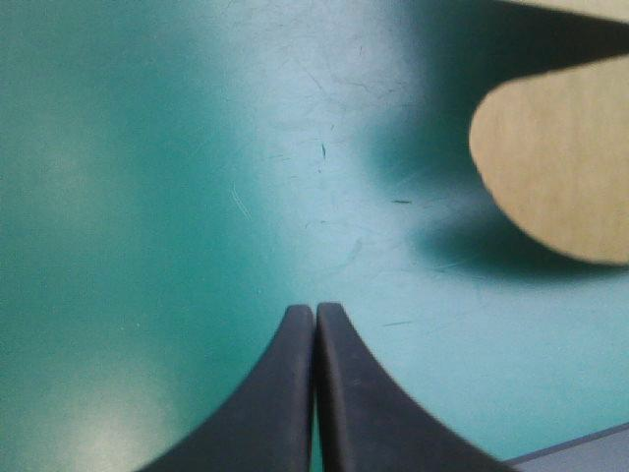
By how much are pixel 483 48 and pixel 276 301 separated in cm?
19.2

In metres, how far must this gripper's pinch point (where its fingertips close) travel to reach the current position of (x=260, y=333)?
0.125

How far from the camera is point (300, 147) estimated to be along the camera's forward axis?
10.72 inches

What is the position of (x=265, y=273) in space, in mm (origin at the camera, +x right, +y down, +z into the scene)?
(-23, 32, 249)

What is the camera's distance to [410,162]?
26.8 cm

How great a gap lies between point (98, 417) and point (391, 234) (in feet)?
0.543

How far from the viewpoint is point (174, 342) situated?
0.238m

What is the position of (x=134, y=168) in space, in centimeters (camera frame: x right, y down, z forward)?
(-9.7, -2.4, 27.0)

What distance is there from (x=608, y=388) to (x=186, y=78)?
10.73 inches

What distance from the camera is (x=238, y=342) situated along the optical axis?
9.36 inches

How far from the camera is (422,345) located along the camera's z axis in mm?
236

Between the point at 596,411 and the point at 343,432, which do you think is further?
the point at 596,411

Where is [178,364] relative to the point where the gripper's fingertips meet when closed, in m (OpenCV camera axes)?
(-0.065, 0.042, 0.115)

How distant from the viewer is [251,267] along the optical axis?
0.820 feet

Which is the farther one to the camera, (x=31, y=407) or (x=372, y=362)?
(x=31, y=407)

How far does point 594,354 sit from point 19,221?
0.297 meters

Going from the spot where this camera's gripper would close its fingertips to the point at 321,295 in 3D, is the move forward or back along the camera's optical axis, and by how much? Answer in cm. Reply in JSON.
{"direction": "forward", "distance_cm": 12.5}

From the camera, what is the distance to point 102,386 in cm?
23.2

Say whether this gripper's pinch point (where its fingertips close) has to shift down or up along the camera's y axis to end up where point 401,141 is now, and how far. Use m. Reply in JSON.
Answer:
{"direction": "up", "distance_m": 0.071}

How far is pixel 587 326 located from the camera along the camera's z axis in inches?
9.34

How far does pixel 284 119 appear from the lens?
0.278 metres

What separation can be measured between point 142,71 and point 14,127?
0.078 meters

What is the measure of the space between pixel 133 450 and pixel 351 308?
11.9 centimetres

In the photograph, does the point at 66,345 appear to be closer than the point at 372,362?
No

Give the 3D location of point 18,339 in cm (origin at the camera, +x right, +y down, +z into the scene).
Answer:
(-14.3, 6.2, 24.0)
